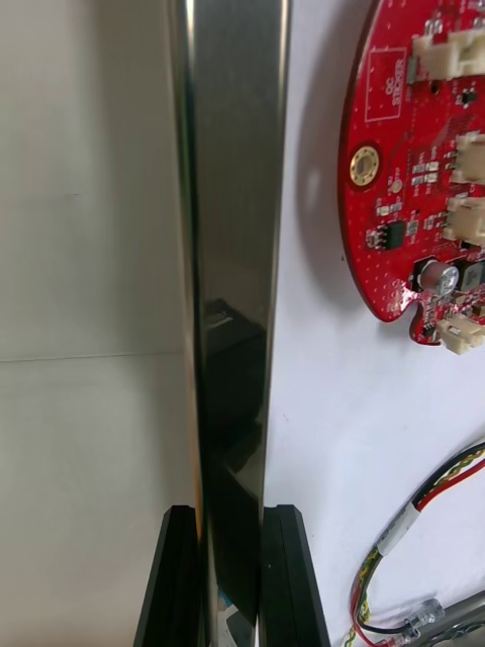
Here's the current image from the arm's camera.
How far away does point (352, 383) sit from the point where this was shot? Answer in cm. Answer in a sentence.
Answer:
I'd say 14.1 centimetres.
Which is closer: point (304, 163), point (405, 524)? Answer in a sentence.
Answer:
I'd say point (304, 163).
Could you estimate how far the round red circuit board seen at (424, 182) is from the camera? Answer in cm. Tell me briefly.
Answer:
Maybe 10.0 centimetres.
